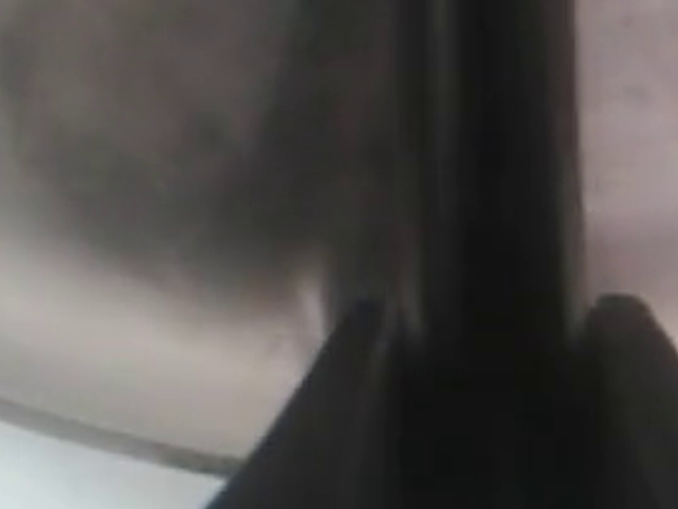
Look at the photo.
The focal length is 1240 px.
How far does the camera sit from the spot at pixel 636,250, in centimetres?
Depth: 13.8 centimetres.
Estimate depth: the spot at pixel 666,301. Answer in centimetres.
Its depth is about 14.0 centimetres.
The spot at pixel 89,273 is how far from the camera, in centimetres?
About 13.8 centimetres from the camera.
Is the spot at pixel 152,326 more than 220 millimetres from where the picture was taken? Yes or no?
No.
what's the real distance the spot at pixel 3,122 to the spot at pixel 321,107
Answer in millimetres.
Estimated: 32 millimetres.
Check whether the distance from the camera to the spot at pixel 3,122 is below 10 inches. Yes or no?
Yes.
